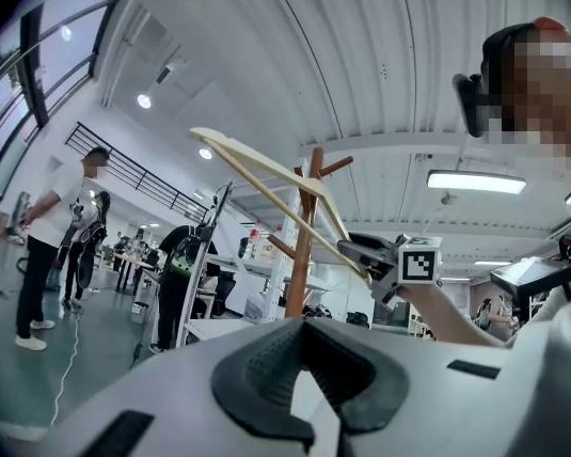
For point 274,227 versus the rack @ 302,259, the deeper object is point 274,227.
The camera sees point 396,290 at a depth of 26.1cm.
In camera coordinates, point 370,266 has a depth of 28.2cm.
